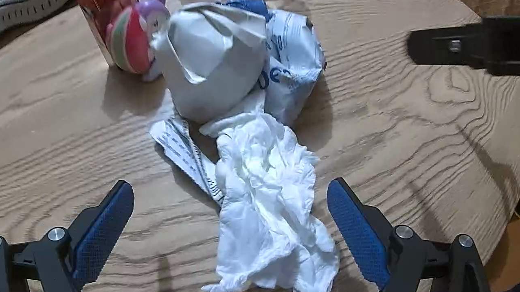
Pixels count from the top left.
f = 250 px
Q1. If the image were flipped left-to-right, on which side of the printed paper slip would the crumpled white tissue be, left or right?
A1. left

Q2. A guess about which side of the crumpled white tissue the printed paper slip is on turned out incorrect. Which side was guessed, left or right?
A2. right

